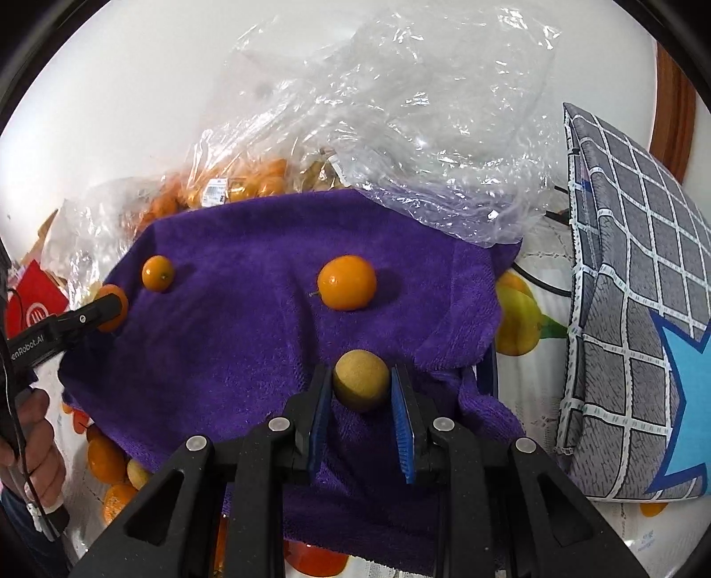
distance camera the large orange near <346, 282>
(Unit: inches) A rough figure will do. 6 in
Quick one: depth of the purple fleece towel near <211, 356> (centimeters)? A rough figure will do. 16 cm
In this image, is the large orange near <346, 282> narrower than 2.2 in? yep
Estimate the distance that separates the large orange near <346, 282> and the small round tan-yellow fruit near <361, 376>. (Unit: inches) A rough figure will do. 2 in
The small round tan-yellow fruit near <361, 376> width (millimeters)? 25 mm
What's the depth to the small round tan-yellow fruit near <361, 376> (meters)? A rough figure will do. 0.11 m
